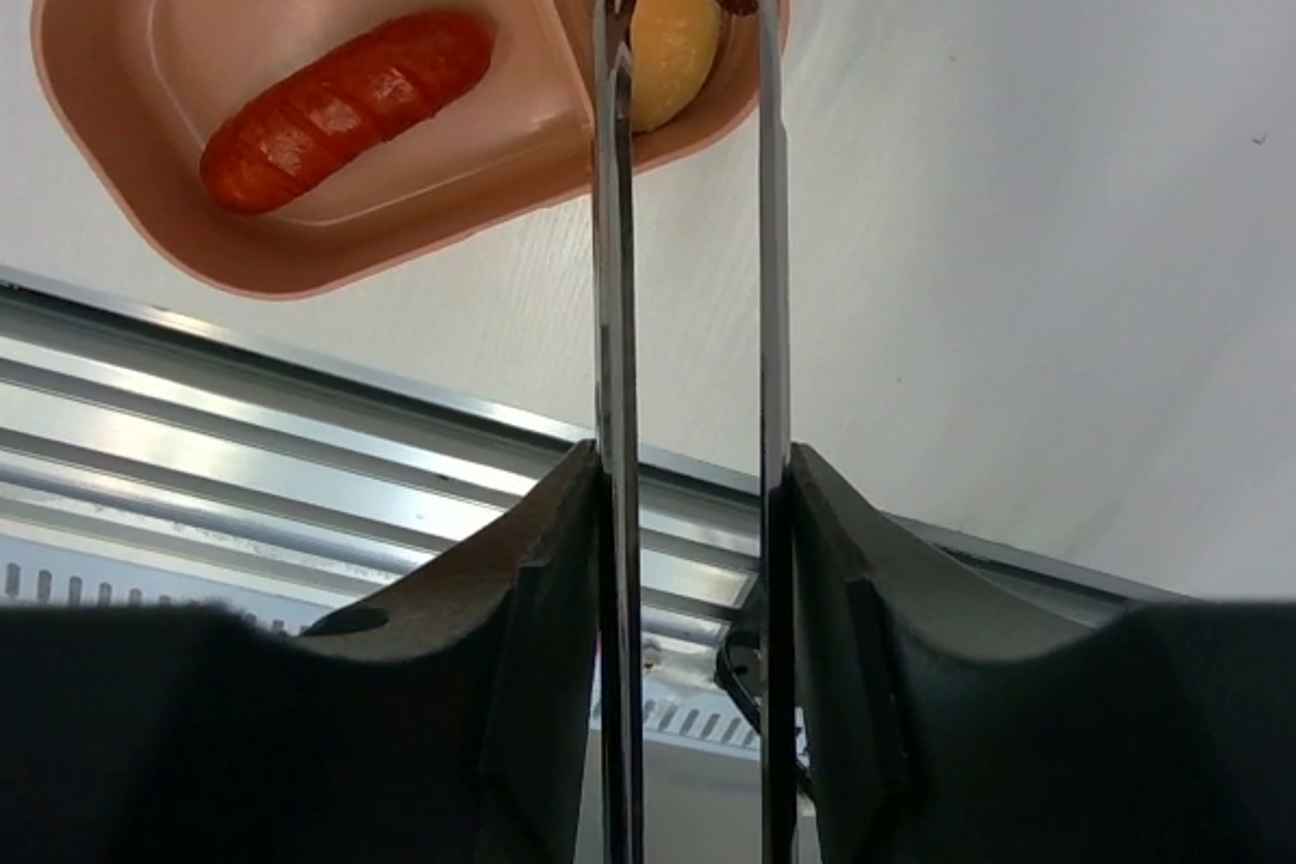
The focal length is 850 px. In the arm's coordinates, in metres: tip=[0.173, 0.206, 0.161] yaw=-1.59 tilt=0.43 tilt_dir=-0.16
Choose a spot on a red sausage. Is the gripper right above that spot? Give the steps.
Red sausage: pixel (394, 77)
Going straight down, the gripper lands at: (668, 216)
Offset right in the image ≈ -0.074 m
Offset up in the image ≈ 0.051 m
Image right, in the arm's axes = (cos(yaw), sin(yaw)) = (cos(-1.59), sin(-1.59)) = (-0.019, -1.000)
Image up, in the arm's axes = (-sin(yaw), cos(yaw)) = (1.000, -0.019)
Move = offset right × image right + offset up × image up = -0.074 × (-0.019, -1.000) + 0.051 × (1.000, -0.019) = (0.052, 0.073) m
New position = tip + move = (0.173, 0.206) + (0.052, 0.073) = (0.225, 0.279) m
Length of the move = √(0.052² + 0.073²) = 0.090 m
Lined up (within 0.02 m)? 0.090 ≥ 0.02, so no
